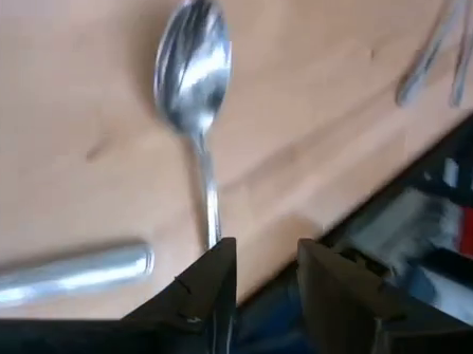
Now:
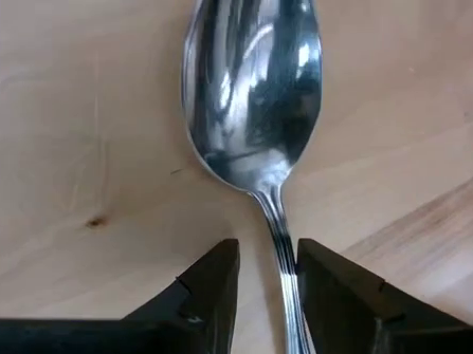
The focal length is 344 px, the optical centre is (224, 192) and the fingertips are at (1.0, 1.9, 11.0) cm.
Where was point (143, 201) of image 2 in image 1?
[123, 140]
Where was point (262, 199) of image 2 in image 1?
[195, 140]
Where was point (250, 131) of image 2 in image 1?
[189, 97]
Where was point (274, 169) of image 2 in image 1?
[203, 124]
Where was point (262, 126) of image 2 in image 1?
[198, 97]
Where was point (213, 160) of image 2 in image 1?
[169, 114]
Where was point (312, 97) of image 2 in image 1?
[224, 82]
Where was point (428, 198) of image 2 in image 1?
[286, 141]
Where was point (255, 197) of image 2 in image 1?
[193, 140]
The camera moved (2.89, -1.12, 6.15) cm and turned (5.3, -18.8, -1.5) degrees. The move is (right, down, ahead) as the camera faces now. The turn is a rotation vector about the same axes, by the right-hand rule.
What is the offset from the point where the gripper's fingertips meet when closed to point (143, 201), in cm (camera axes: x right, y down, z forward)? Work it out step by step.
Same point in image 1: (123, 140)
Lens distortion: small
With the camera's turn undone = (123, 140) rotated by (-5.3, 18.8, 1.5) degrees = (240, 173)
Shift in x = 240 - 143 = 97 px
Pixels from centre = 240 - 224 = 16 px
Depth = (focal length * move right - pixels from centre * move ahead) / shift = (344 * 2.89 - 16 * 6.15) / 97 = (994.16 - 98.4) / 97 = 895.76 / 97 = 9.2 cm
Right of the camera = (x - centre x) * depth / focal length = (143 - 224) * 9.2 / 344 = -2.2 cm
Down from the camera = (y - centre y) * depth / focal length = (201 - 192) * 9.2 / 344 = 0.2 cm
From the fingertips = (right, down, depth) - fingertips = (-2.2, 0.2, 9.2) - (1.0, 1.9, 11.0) = (-3.2, -1.7, -1.8) cm
Would closing now pinch that exact spot? no
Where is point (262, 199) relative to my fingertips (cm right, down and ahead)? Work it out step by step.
Same point in image 1: (195, 140)
Lens distortion: small
With the camera's turn undone = (195, 140) rotated by (-5.3, 18.8, 1.5) degrees = (310, 172)
Shift in x = 310 - 262 = 48 px
Pixels from centre = 310 - 224 = 86 px
Depth = (focal length * move right - pixels from centre * move ahead) / shift = (344 * 2.89 - 86 * 6.15) / 48 = (994.16 - 528.9) / 48 = 465.26 / 48 = 9.7 cm
Right of the camera = (x - centre x) * depth / focal length = (262 - 224) * 9.7 / 344 = 1.1 cm
Down from the camera = (y - centre y) * depth / focal length = (199 - 192) * 9.7 / 344 = 0.2 cm
From the fingertips = (right, down, depth) - fingertips = (1.1, 0.2, 9.7) - (1.0, 1.9, 11.0) = (0.1, -1.7, -1.3) cm
Would closing now pinch that exact spot? no
